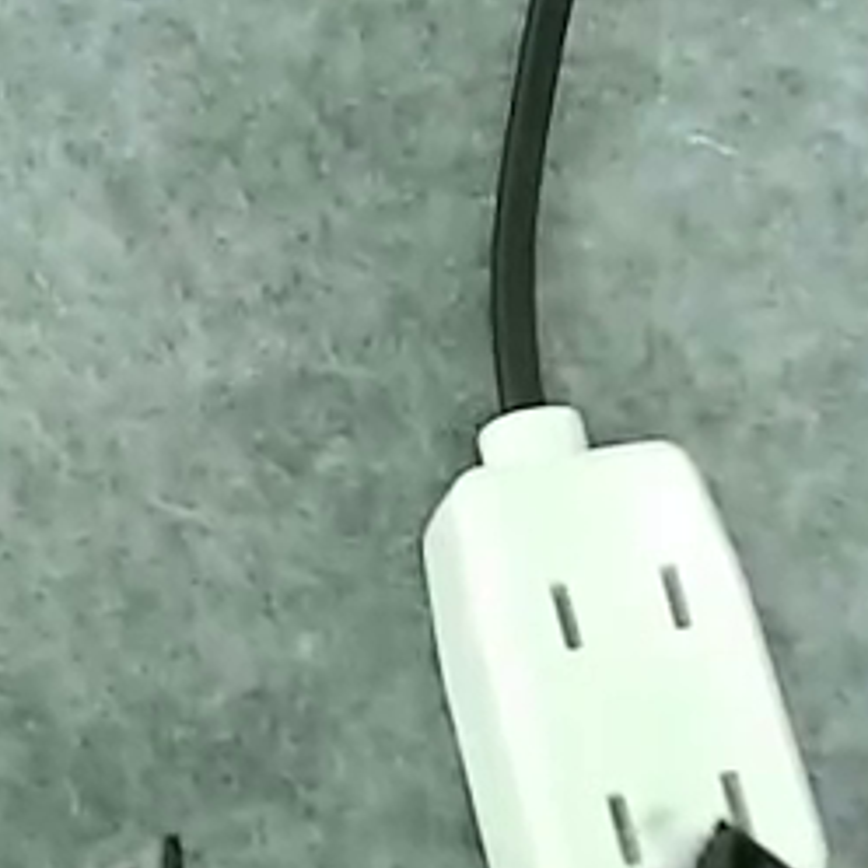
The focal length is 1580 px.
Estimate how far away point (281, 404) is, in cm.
17.9
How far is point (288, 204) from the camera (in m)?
0.184
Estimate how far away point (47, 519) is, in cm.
17.2
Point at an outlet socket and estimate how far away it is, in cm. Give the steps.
Location: (617, 684)
Edges: (451, 708), (757, 621)
Span in pixels = sqrt((757 - 451)**2 + (708 - 621)**2) = 318 px
Physical span ~ 3.3 cm
Distance = focal length * physical span / span in pixels = 1580 * 3.3 / 318 = 16.4 cm
